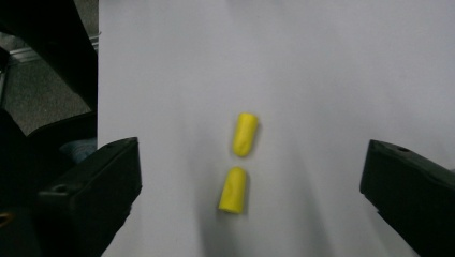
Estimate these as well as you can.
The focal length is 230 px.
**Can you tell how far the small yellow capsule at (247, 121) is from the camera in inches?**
The picture puts the small yellow capsule at (247, 121) at a depth of 5.4 inches.

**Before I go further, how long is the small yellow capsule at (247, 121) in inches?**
The span of the small yellow capsule at (247, 121) along its longest direction is 1.0 inches.

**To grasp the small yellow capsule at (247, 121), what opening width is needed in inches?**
To fit around the small yellow capsule at (247, 121), the fingers should spread 0.4 inches.

